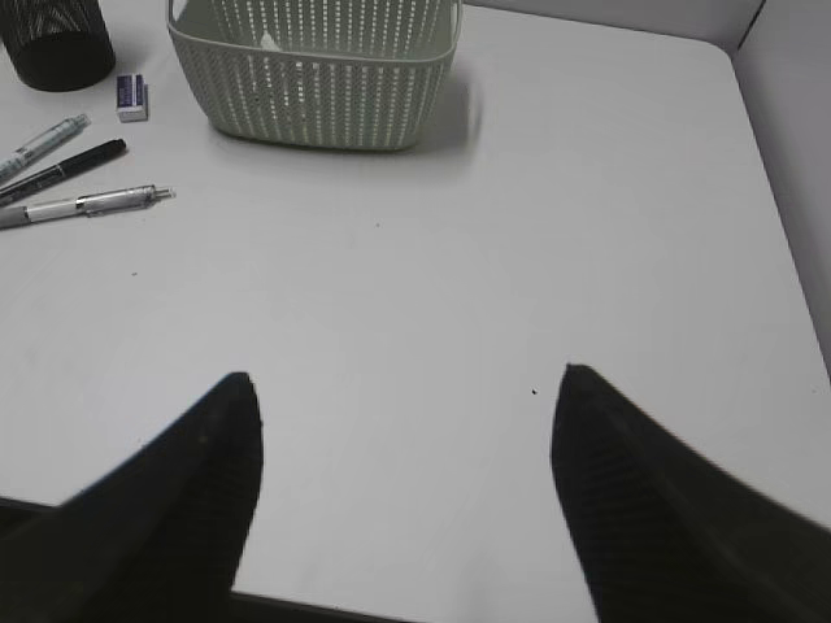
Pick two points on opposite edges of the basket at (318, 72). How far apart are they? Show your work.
Actual size ≈ 18.3 cm
Edge pixels: (185, 76), (448, 76)
Apparent size = 448 - 185 = 263 px
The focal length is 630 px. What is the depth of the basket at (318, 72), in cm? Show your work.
Distance = focal length · actual size / apparent size = 630 · 18.3 / 263 = 43.8 cm
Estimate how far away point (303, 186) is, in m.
0.472
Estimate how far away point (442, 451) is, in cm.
35.4
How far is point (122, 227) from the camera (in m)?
0.431
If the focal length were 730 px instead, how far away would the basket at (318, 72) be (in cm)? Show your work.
Distance = focal length · actual size / apparent size = 730 · 18.3 / 263 = 50.8 cm
